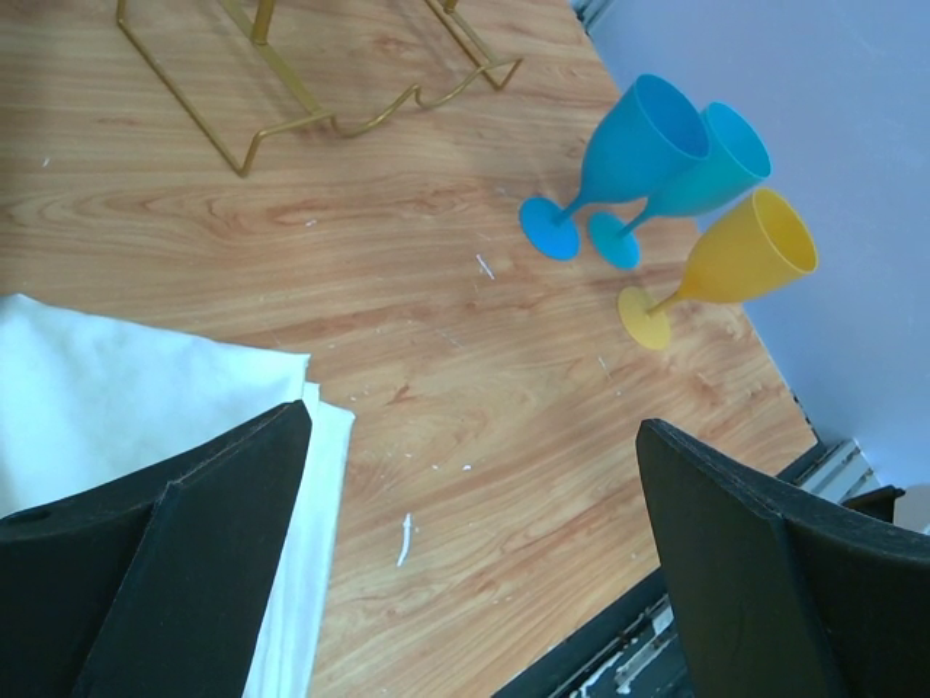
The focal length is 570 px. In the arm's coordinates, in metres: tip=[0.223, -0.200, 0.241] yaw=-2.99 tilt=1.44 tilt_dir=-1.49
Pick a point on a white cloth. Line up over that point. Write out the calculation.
White cloth: pixel (105, 396)
Spot straight below the gripper: (271, 566)
Gap right in the picture ≈ -0.108 m
Gap up in the picture ≈ 0.071 m
Picture right, in the arm's axes = (cos(yaw), sin(yaw)) = (cos(-2.99), sin(-2.99)) = (-0.989, -0.151)
Picture up, in the arm's axes = (-sin(yaw), cos(yaw)) = (0.151, -0.989)
Move = gap right × picture right + gap up × picture up = -0.108 × (-0.989, -0.151) + 0.071 × (0.151, -0.989) = (0.118, -0.054) m
Target = tip + move = (0.223, -0.200) + (0.118, -0.054) = (0.341, -0.254) m
Distance to move = √(0.118² + (-0.054)²) = 0.130 m
Already lined up (within 0.02 m)? 0.130 ≥ 0.02, so no
